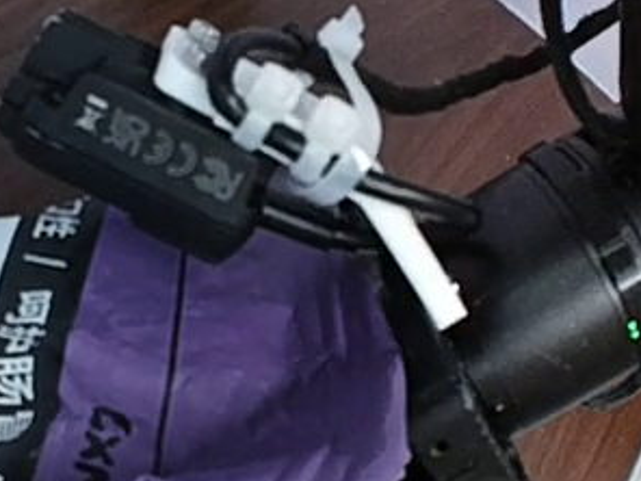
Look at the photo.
How far away does the spot at 18,109 sit from the point where this was shot? (in millimeters) A rough figure will do. -> About 118 millimeters
Which sits in front relative to the camera, the spot at 211,354 or the spot at 380,31? -> The spot at 211,354
Going by depth from the camera, is the spot at 3,44 the nearer one relative to the spot at 89,187? True or false? -> False
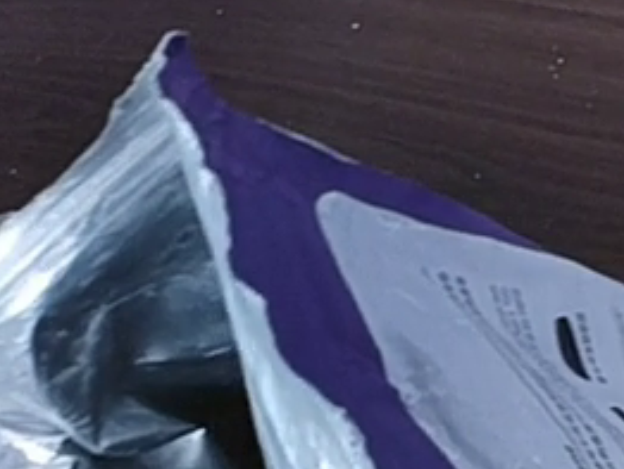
How far away does the spot at 75,41 sit from the point where this was shot? (in millimeters) A rough figure will do. -> About 626 millimeters
Which sits in front relative to the camera, the spot at 27,434 or the spot at 484,34? -> The spot at 27,434
Going by depth from the camera, is the spot at 534,201 the nearer one relative to the spot at 94,220? True or false? -> False
